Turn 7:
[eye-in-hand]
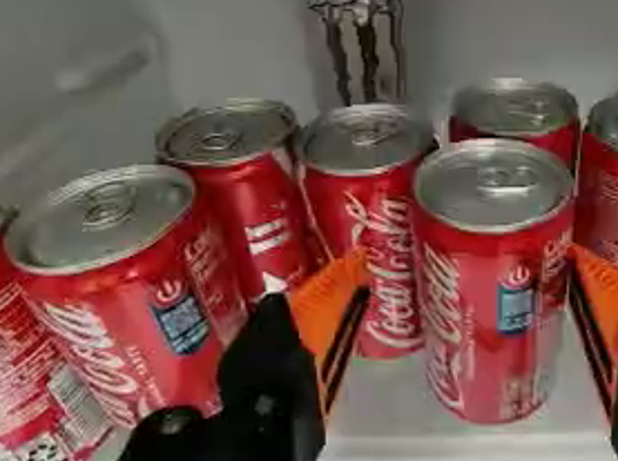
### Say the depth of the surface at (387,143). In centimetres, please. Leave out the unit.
20.0

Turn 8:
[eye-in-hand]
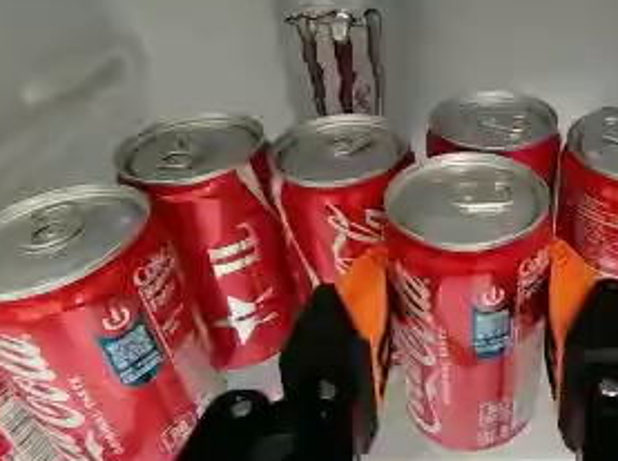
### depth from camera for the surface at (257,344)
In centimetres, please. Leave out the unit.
24.4

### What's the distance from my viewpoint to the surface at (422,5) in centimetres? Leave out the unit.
32.4

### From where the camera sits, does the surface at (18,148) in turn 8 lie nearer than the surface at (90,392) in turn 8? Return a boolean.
False

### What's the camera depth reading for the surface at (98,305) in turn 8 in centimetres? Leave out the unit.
17.6

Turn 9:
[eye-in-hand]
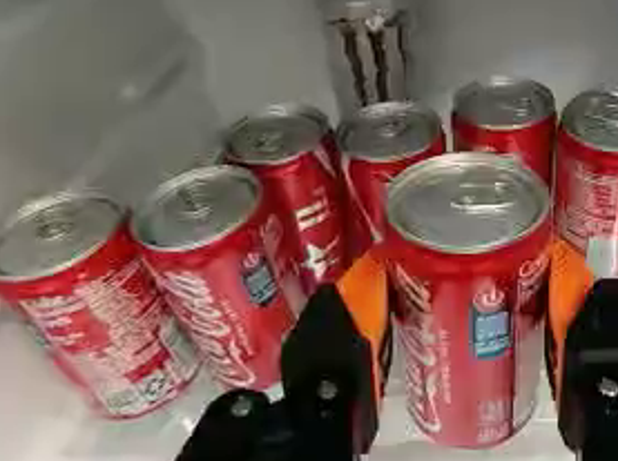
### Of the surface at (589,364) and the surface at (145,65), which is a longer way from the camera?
surface at (145,65)

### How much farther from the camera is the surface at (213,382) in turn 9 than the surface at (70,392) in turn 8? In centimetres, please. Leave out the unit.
11.1

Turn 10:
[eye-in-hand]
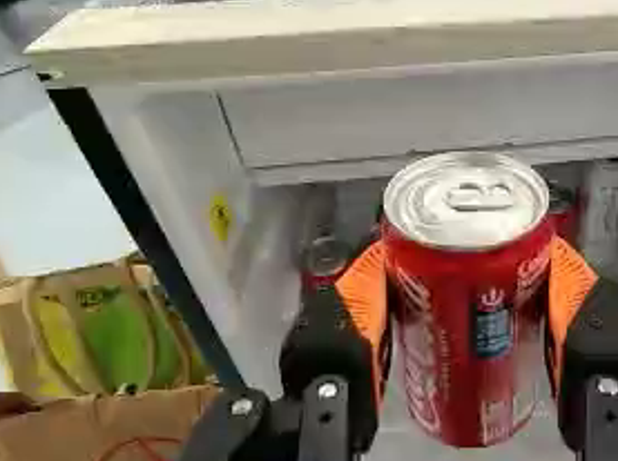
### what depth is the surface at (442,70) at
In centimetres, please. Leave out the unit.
25.9

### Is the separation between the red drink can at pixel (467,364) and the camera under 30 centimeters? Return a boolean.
True

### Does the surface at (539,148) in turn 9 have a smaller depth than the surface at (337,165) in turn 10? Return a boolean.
True

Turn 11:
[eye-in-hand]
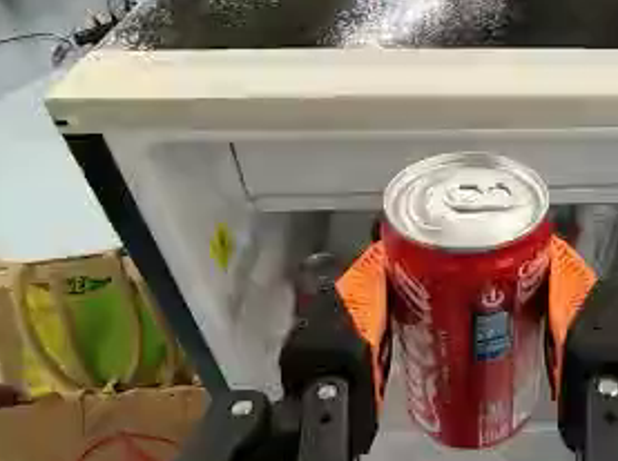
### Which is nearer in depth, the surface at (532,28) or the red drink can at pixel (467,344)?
red drink can at pixel (467,344)

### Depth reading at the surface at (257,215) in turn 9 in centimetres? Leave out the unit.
24.3

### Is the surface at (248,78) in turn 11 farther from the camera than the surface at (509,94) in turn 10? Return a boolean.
False

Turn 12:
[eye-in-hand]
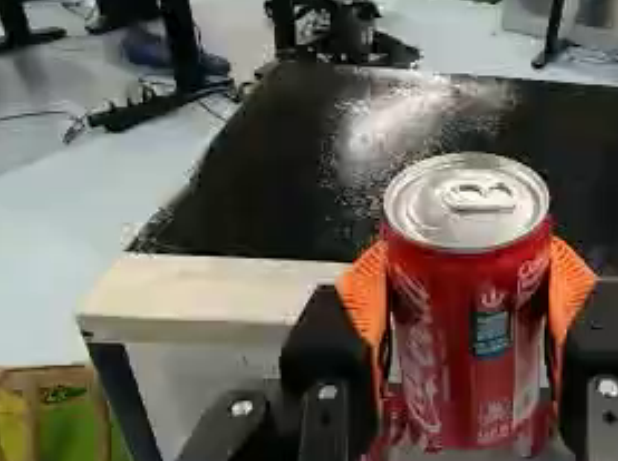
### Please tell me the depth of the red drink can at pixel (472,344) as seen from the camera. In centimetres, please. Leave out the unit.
17.5

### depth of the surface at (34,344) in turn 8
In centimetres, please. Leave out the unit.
17.5

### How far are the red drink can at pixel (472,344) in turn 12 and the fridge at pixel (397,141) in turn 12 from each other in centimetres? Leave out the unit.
31.1

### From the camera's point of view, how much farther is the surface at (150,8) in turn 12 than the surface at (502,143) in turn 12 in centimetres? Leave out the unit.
302.6

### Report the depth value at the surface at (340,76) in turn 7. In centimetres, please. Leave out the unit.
29.0

